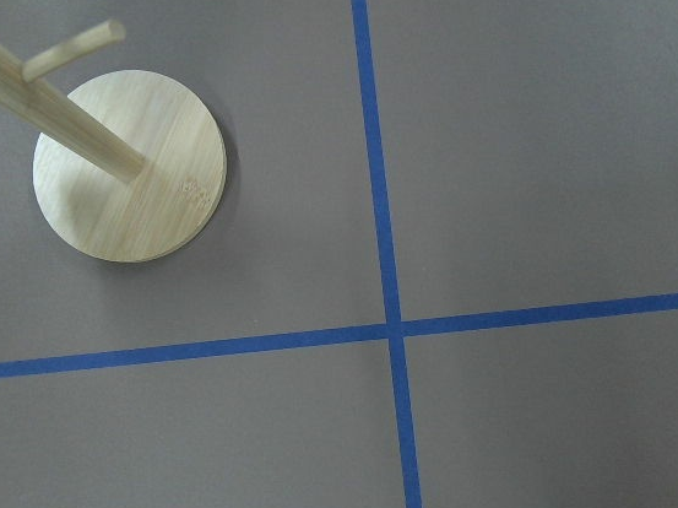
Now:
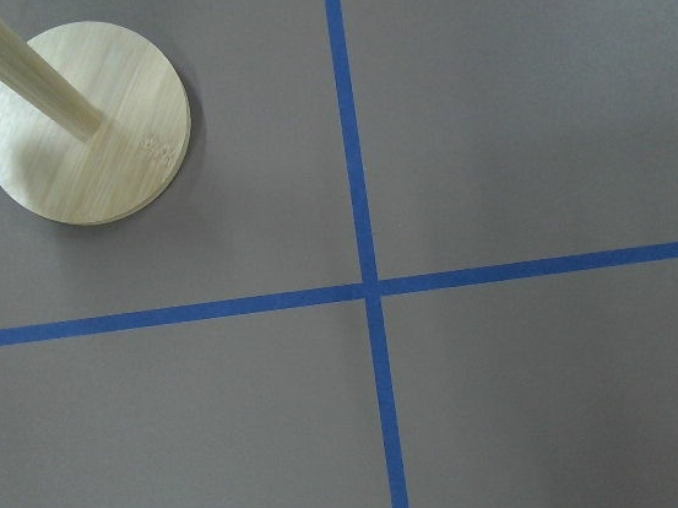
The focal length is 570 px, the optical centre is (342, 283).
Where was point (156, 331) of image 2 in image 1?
[190, 364]
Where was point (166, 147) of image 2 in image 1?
[203, 191]
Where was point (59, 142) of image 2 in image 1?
[104, 185]
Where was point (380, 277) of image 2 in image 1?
[403, 319]
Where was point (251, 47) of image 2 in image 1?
[285, 94]
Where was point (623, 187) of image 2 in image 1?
[646, 235]
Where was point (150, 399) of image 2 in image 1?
[183, 428]
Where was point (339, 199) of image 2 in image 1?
[365, 242]
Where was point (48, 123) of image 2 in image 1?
[93, 168]
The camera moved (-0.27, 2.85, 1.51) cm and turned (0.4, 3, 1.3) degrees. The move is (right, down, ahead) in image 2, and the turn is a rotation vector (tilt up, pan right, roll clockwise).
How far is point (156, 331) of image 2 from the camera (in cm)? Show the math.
In image 1: (190, 364)
Lens distortion: small
With the camera's turn undone = (190, 364) rotated by (-0.4, -3, -1.3) degrees = (159, 373)
Parallax in y = 373 - 331 = 42 px
Pixels from centre = 373 - 283 = 90 px
Depth = (focal length · move down - pixels from centre · move ahead) / parallax = (570 · 2.85 - 90 · 1.51) / 42 = (1624.5 - 135.9) / 42 = 1488.6 / 42 = 35.4 cm
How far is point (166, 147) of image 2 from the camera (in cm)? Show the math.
In image 1: (203, 191)
Lens distortion: small
With the camera's turn undone = (203, 191) rotated by (-0.4, -3, -1.3) degrees = (169, 197)
Parallax in y = 197 - 147 = 50 px
Pixels from centre = 197 - 283 = -86 px
Depth = (focal length · move down - pixels from centre · move ahead) / parallax = (570 · 2.85 - (-86) · 1.51) / 50 = (1624.5 - (-129.86)) / 50 = 1754.36 / 50 = 35.1 cm
